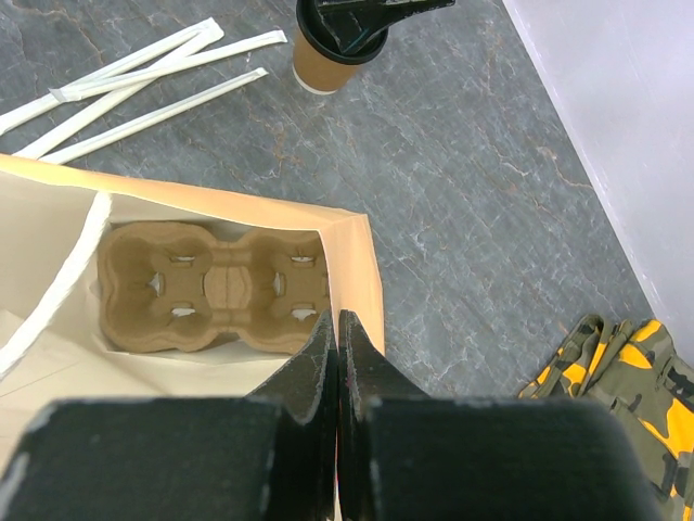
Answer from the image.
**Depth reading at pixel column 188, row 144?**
16.5 inches

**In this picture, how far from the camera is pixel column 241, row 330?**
13.1 inches

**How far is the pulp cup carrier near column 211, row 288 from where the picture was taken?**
13.4 inches

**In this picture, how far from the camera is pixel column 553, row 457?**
1.2 inches

